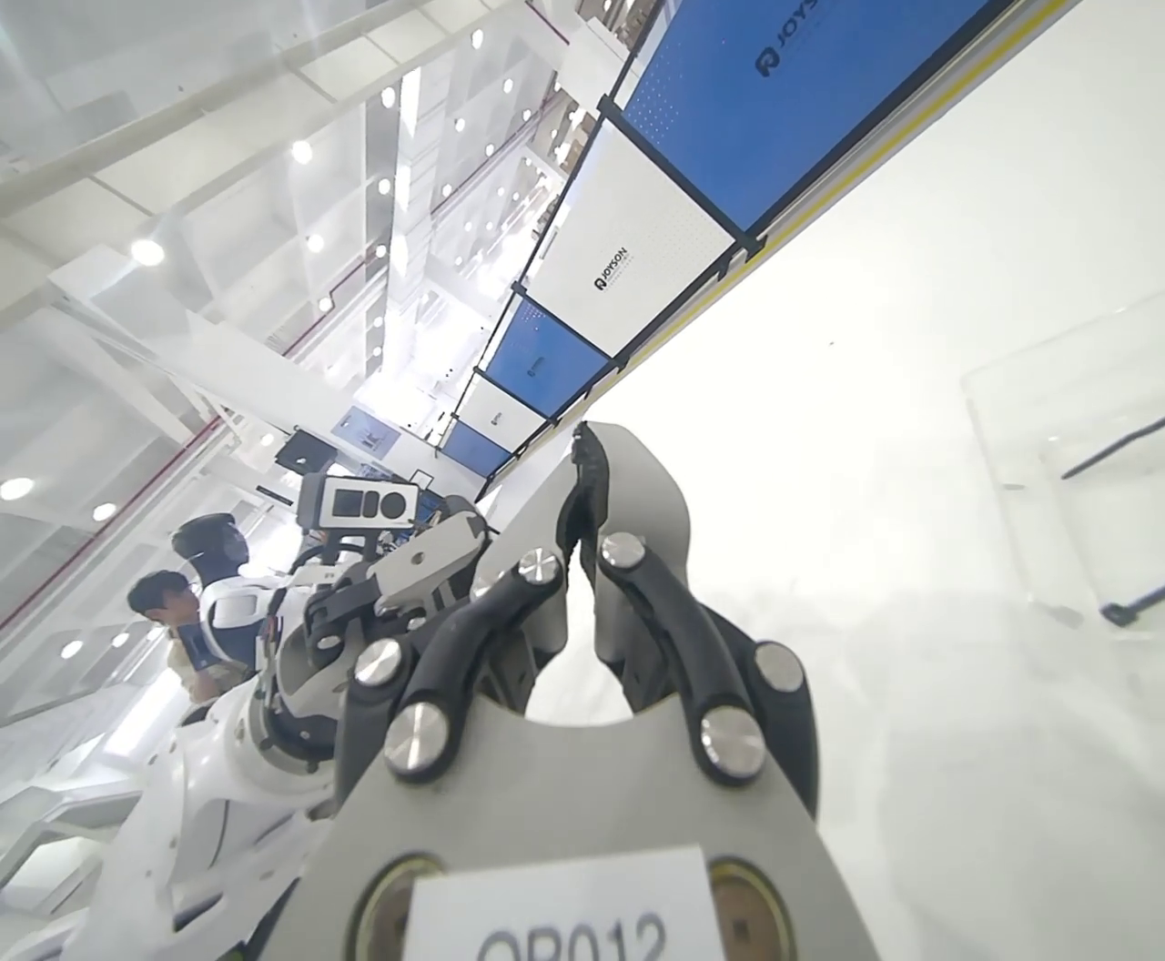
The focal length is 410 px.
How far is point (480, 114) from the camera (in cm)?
481.1
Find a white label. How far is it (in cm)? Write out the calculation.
Location: (624, 905)
Opposite edges: (411, 904), (713, 904)
Size in pixels = 713 - 411 = 302 px
Physical size: about 3.2 cm
Distance = focal length * physical size / size in pixels = 410 * 3.2 / 302 = 4.3 cm
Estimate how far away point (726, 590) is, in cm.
24.6
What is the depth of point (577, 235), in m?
2.21
